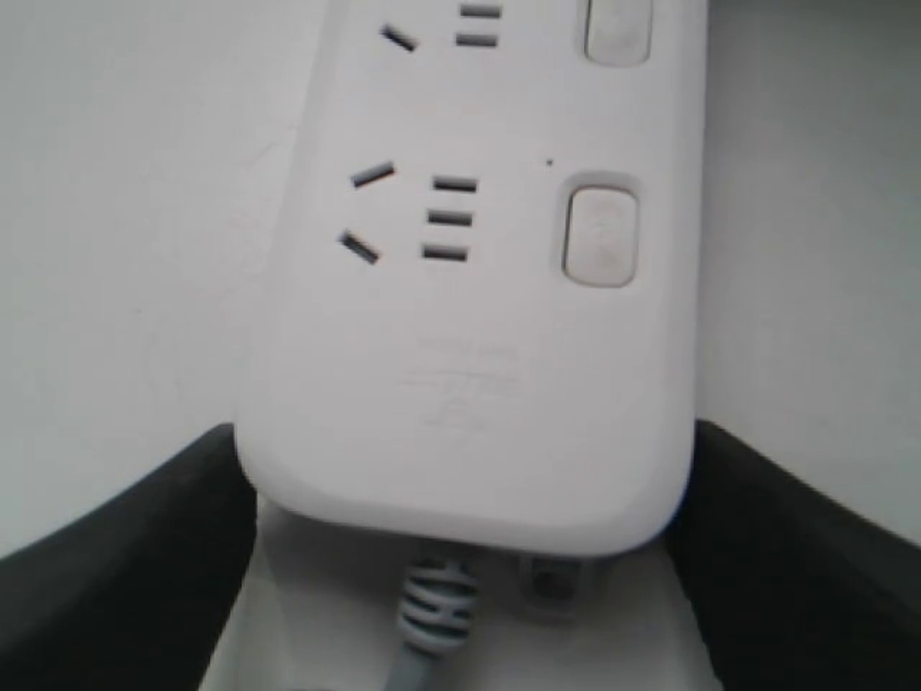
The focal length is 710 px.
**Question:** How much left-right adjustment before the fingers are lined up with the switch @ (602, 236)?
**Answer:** Right: 2.0 cm

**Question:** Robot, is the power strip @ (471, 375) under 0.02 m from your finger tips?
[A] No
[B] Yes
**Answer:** A

